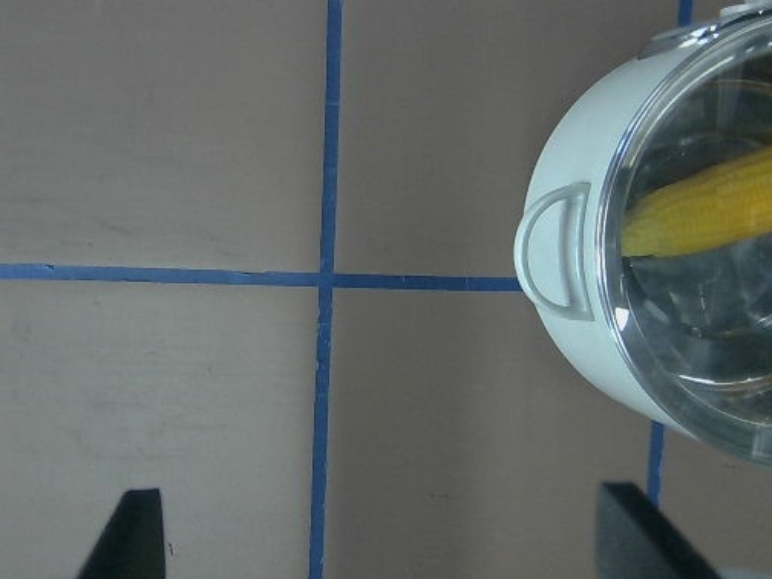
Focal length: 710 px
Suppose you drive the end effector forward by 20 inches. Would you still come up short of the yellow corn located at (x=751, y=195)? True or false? false
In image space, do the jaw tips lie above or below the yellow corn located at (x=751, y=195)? The jaw tips appear below the yellow corn located at (x=751, y=195) in the picture.
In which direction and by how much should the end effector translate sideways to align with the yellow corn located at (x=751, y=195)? About 9.2 inches right.
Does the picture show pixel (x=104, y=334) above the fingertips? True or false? True.
